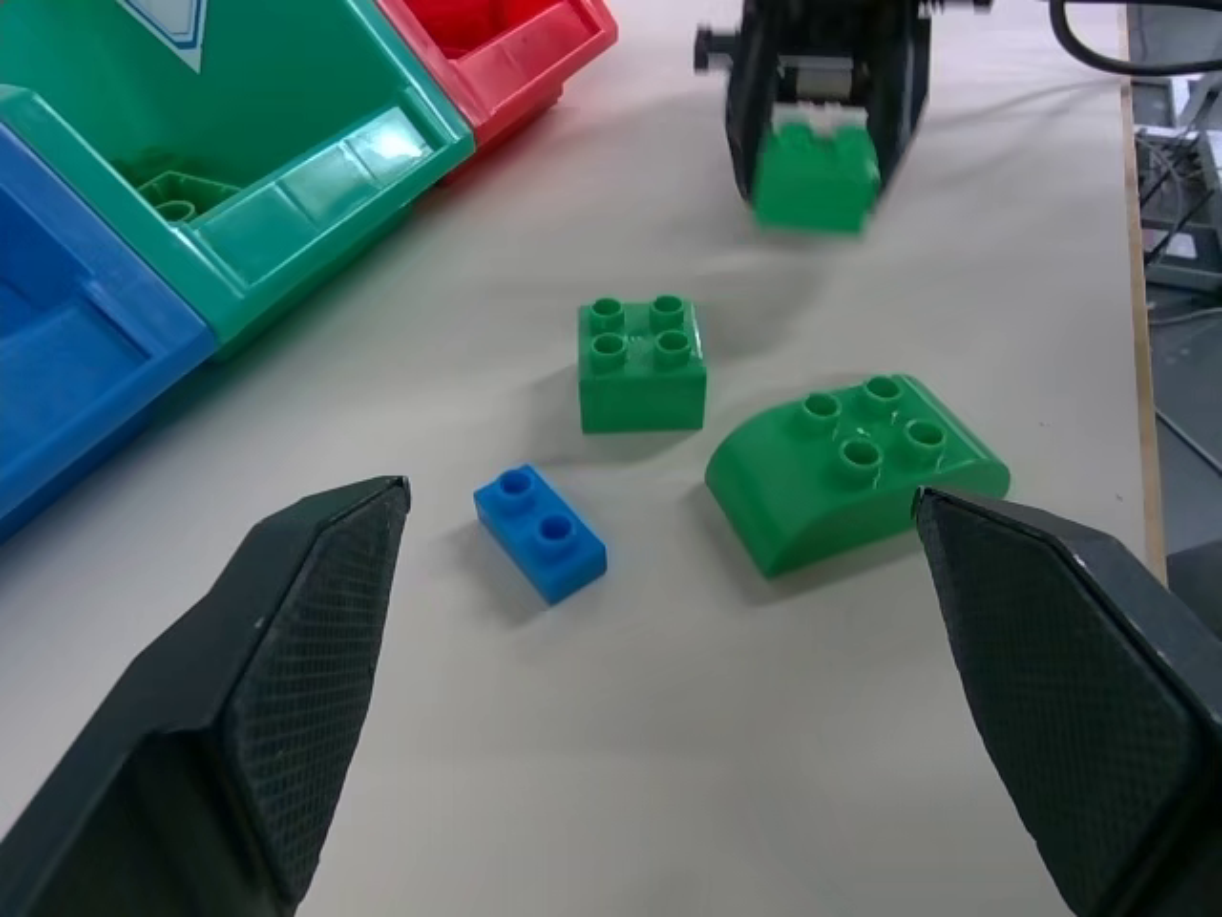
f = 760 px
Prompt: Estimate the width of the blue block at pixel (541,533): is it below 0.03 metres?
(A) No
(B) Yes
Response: (B) Yes

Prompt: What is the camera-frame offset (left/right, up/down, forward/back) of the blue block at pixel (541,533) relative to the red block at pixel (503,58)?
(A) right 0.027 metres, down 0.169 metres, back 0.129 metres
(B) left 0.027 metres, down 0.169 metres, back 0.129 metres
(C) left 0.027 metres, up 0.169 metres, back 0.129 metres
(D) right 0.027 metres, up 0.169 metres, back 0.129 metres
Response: (A) right 0.027 metres, down 0.169 metres, back 0.129 metres

